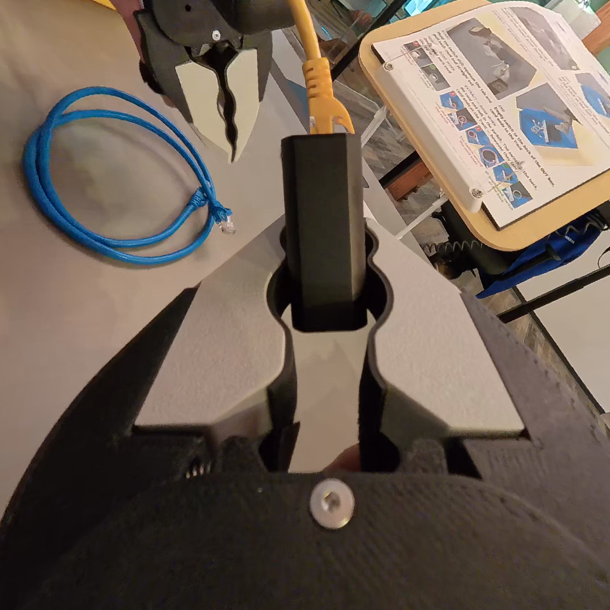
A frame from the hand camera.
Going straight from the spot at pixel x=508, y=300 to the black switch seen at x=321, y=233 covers 425.5 cm.
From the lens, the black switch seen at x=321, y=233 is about 9.0 cm away.
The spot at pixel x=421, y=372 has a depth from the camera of 7.4 cm.
